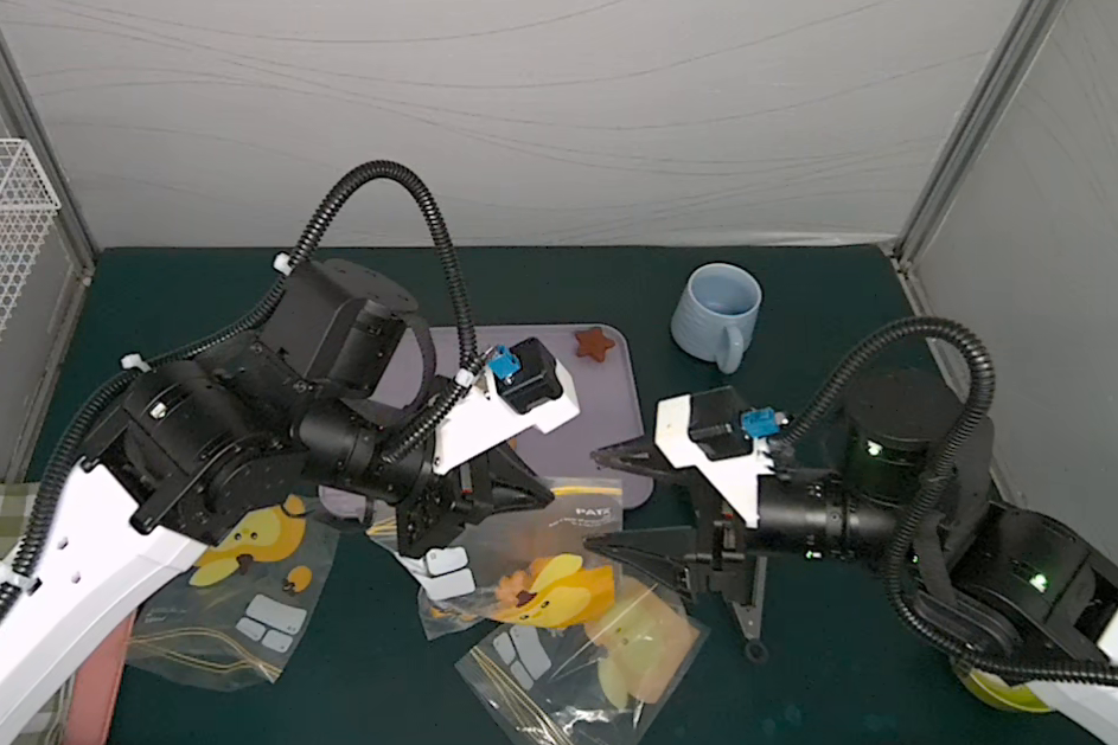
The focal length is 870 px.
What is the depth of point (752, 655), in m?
0.867
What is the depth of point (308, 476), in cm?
44.7
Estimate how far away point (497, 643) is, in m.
0.841
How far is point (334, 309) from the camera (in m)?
0.440
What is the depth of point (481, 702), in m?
0.810
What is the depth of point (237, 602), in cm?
88.4
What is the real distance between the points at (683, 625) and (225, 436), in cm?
62.4
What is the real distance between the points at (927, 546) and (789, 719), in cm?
45.5
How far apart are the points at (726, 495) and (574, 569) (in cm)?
17.0
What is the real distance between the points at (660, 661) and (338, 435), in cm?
53.6
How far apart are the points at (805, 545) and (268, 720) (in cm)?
55.4
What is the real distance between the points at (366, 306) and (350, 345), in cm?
2.4
